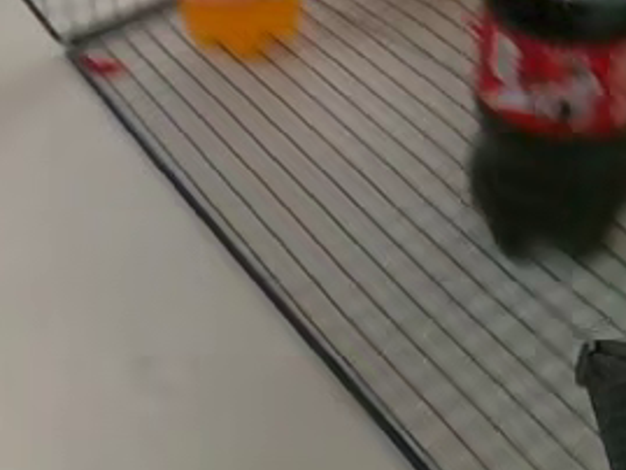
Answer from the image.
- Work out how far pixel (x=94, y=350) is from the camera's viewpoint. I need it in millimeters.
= 344
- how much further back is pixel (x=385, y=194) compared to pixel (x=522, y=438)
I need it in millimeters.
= 91
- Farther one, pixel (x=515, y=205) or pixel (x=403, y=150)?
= pixel (x=403, y=150)
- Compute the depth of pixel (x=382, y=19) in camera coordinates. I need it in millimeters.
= 498
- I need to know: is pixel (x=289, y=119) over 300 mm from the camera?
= yes
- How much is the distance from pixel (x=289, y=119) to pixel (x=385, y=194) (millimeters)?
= 70
